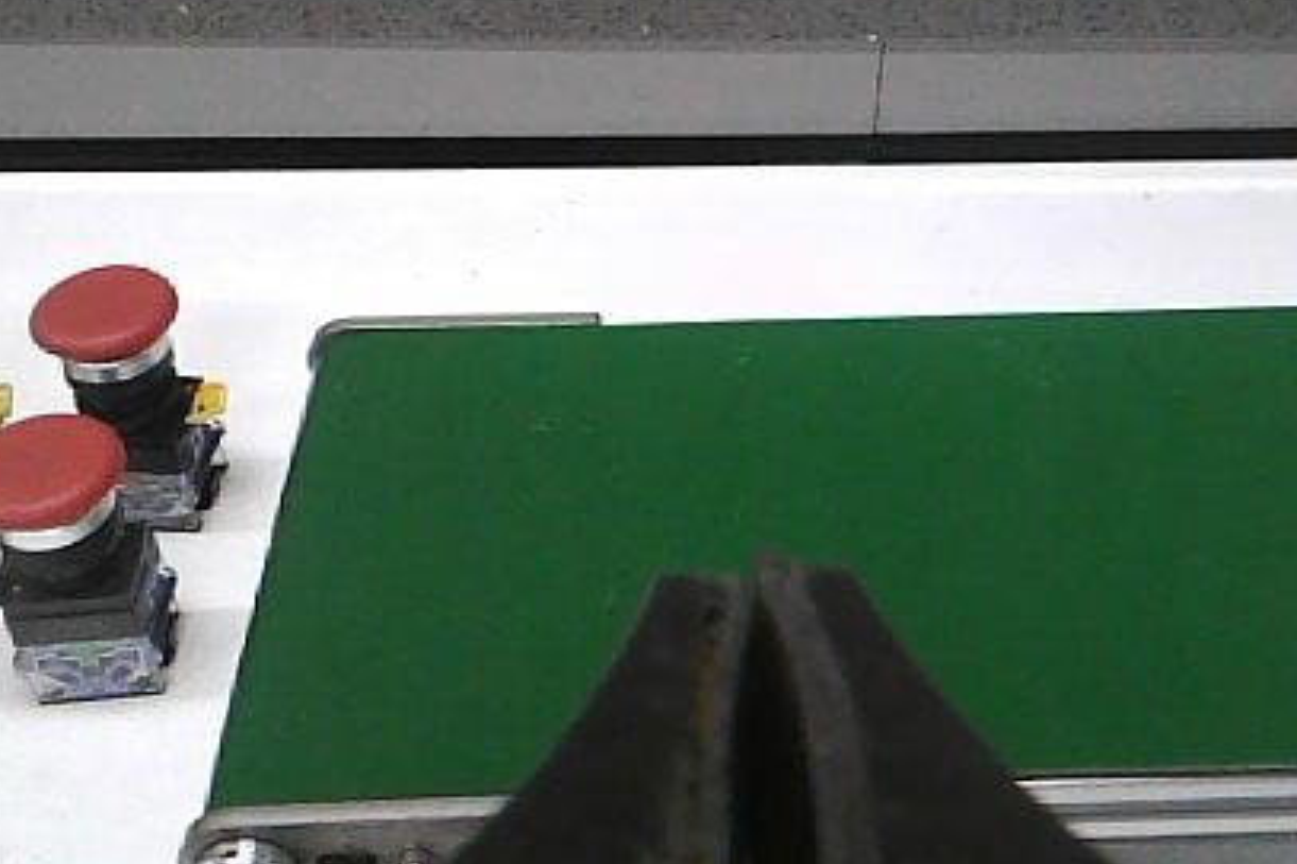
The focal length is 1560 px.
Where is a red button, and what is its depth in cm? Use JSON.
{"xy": [106, 314], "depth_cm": 42.9}
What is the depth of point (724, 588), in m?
0.113
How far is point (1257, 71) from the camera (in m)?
0.603
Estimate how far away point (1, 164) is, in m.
0.620
